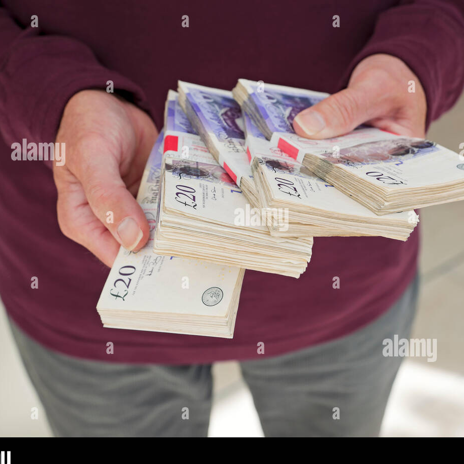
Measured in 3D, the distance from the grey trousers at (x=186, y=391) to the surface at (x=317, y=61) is 356 mm.
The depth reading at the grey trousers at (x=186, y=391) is 989 mm.
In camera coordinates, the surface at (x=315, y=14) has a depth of 918 mm.
